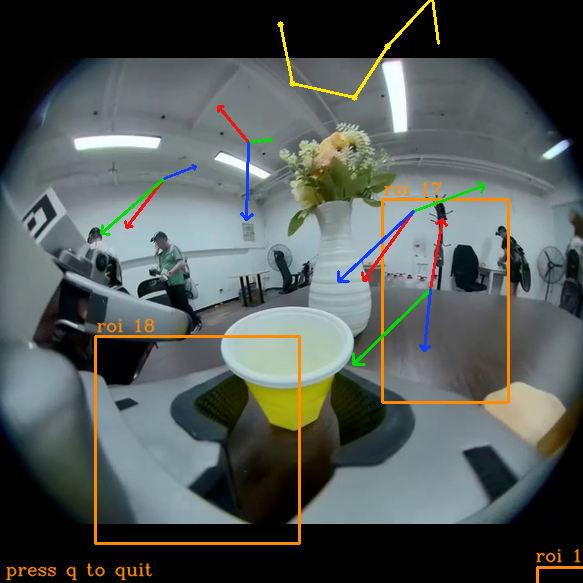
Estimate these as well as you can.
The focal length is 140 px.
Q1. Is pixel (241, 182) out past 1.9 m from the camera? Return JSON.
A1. {"estimate": true}

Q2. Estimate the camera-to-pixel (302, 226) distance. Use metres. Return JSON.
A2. {"estimate_m": 3.40}

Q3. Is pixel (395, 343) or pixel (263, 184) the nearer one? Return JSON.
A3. {"estimate": "pixel (395, 343)"}

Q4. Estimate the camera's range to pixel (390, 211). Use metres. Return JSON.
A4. {"estimate_m": 2.18}

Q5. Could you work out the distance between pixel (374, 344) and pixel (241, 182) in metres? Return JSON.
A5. {"estimate_m": 4.19}

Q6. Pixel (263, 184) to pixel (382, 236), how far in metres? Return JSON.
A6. {"estimate_m": 3.10}

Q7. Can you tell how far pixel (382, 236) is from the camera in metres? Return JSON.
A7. {"estimate_m": 2.42}

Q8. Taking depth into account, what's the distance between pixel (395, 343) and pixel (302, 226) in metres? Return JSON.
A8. {"estimate_m": 3.75}

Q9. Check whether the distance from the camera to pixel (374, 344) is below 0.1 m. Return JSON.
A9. {"estimate": false}

